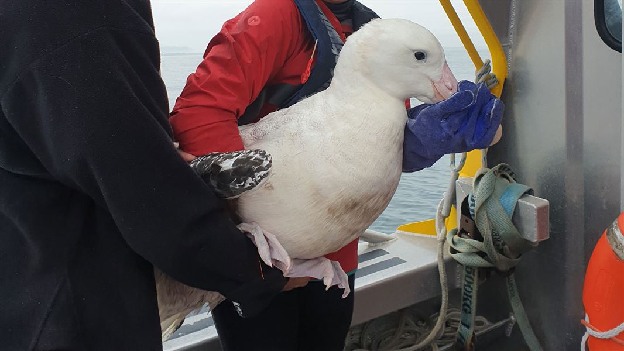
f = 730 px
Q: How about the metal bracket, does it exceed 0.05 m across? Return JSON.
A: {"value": true}
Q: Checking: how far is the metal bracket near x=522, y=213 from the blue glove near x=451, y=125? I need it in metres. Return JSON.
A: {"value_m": 0.81}
